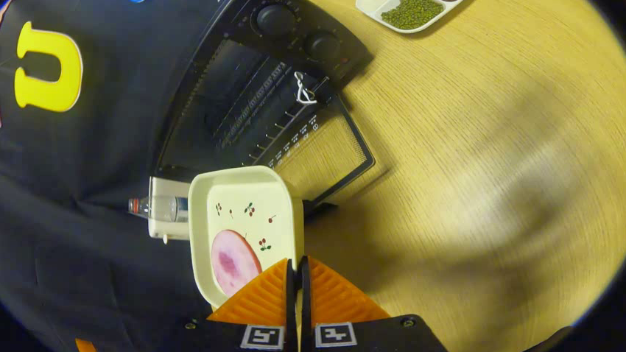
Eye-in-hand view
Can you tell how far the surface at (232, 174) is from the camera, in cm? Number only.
17.2
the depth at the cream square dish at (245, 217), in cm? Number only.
18.0
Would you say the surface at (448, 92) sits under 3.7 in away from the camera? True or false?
false
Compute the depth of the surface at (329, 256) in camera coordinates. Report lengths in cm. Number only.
27.6
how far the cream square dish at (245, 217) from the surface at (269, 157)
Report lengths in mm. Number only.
156
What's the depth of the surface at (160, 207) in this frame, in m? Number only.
0.410
